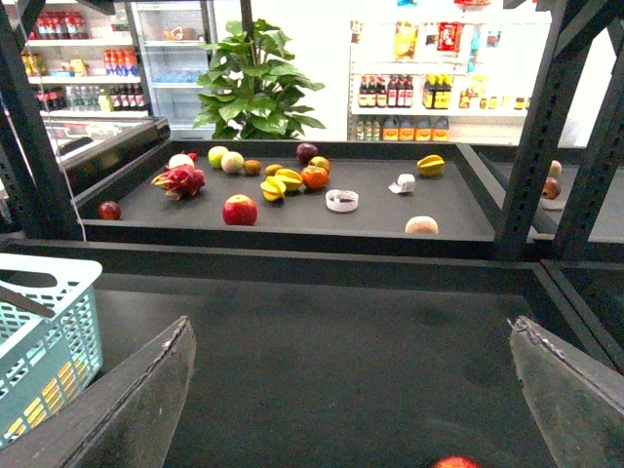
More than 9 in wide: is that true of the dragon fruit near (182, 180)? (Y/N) N.
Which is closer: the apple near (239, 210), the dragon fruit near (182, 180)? Out of the apple near (239, 210) and the dragon fruit near (182, 180), closest to the camera is the apple.
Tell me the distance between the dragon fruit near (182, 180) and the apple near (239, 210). Measured in 3D, the distance from the dragon fruit near (182, 180) to the apple near (239, 210) is 11.4 in.
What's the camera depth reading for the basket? The camera sees the basket at a depth of 19.9 in.
